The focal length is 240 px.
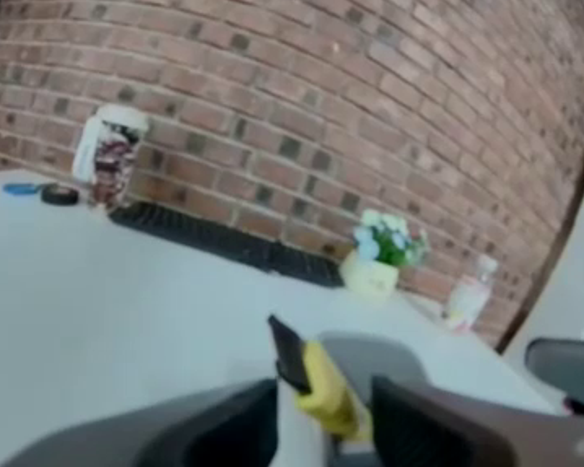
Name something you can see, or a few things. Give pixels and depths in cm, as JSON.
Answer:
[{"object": "knife", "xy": [331, 396], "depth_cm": 7.3}]

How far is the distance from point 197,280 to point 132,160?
0.26m

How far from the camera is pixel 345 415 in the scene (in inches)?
3.31

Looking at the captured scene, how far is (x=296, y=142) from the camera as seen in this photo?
0.51 m

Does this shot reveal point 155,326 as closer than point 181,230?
Yes

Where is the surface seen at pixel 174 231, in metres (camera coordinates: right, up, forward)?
(-0.195, 0.005, 0.397)

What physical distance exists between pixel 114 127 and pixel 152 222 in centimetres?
16.6

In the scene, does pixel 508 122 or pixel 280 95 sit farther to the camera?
pixel 508 122

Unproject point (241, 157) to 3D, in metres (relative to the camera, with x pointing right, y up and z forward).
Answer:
(-0.106, 0.160, 0.506)

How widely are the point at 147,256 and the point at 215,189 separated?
0.24 metres

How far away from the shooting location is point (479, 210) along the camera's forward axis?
1.985 ft

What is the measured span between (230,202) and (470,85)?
0.68 meters

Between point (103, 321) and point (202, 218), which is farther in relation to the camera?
point (202, 218)

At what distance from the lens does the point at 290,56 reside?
0.46 m

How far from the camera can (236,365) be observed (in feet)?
0.64

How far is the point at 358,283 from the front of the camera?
1.498 feet

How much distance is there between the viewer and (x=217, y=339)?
8.64 inches

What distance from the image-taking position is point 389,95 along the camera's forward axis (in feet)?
1.64
